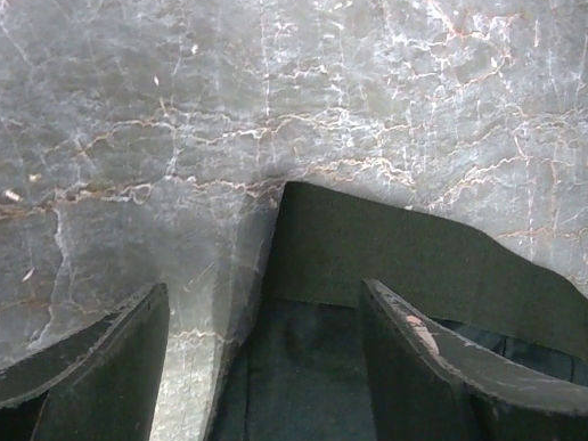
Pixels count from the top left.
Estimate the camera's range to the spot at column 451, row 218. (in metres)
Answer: 0.218 m.
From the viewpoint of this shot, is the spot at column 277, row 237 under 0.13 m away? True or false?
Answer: False.
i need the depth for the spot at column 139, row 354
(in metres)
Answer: 0.111 m.
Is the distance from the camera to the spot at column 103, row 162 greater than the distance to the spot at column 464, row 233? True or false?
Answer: False.
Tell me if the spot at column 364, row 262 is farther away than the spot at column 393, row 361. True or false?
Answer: True.
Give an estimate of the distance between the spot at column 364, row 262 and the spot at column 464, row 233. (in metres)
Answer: 0.056 m.
